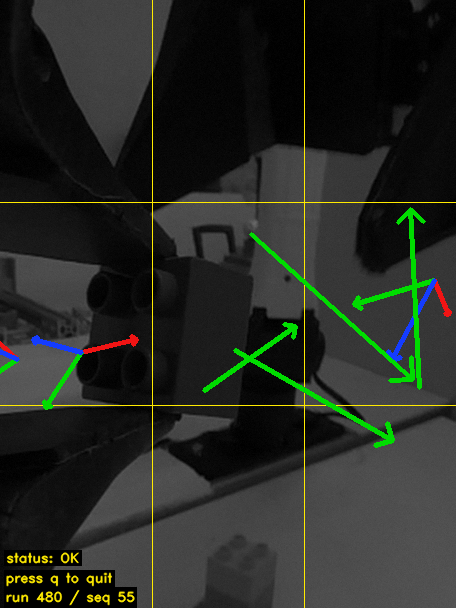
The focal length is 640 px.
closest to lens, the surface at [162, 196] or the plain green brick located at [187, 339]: plain green brick located at [187, 339]
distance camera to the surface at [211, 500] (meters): 0.554
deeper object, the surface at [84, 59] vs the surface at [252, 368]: surface at [84, 59]
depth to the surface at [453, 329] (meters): 0.820
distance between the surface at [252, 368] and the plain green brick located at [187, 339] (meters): 0.481
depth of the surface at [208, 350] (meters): 0.130
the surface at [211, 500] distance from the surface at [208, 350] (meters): 0.455
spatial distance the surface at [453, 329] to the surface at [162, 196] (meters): 0.700
